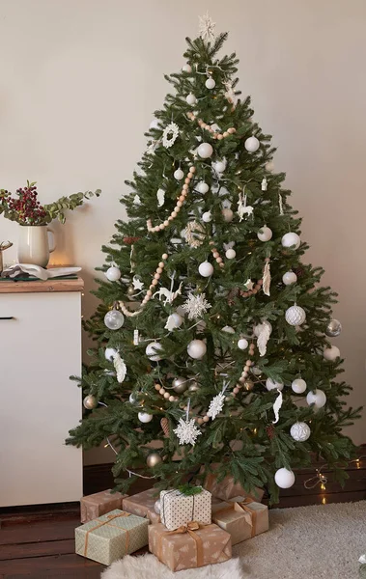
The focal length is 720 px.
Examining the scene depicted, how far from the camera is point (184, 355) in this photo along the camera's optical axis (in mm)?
2836

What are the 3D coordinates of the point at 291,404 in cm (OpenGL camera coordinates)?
(41, -44, -277)

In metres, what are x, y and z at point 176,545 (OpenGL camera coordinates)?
(-0.02, -0.85, -2.39)

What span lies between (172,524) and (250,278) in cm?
92

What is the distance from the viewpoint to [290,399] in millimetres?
2746

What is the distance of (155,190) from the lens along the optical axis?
2.75 m

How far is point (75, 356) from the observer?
2.86m

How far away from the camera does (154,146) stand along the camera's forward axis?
2.78 m

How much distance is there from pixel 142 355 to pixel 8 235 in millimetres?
871

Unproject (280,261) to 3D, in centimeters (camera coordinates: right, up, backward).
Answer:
(37, 10, -275)

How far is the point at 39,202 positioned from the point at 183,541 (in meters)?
1.52

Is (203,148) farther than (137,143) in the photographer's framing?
No

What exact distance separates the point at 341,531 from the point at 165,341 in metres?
0.97

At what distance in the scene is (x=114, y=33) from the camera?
126 inches

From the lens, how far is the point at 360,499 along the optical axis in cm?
304

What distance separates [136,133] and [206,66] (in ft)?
2.06

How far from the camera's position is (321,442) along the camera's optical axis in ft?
9.01

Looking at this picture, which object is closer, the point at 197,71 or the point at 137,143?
the point at 197,71

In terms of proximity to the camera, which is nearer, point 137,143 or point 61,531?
point 61,531

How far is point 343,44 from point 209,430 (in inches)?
76.2

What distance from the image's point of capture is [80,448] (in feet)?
9.41
